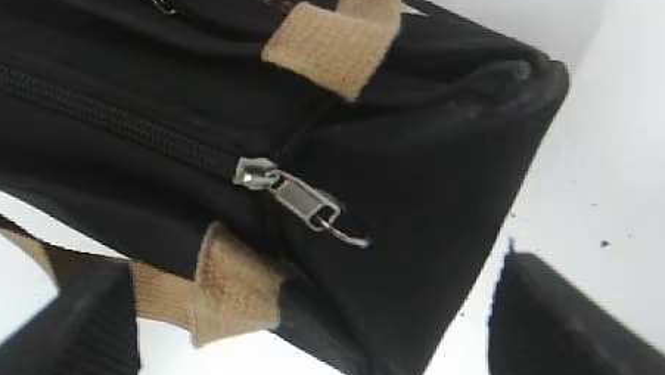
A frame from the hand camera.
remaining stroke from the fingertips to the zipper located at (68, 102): 2.9 in
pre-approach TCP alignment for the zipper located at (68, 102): Left 2.4 in, up 0.5 in
